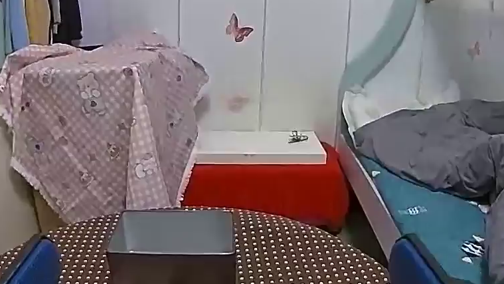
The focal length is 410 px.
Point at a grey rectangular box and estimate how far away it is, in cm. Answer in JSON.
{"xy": [164, 252], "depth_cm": 42.2}
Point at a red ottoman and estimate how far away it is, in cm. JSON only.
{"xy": [304, 192], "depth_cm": 169.2}
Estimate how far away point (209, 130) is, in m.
1.99
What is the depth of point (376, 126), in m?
1.62
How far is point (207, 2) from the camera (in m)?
1.82
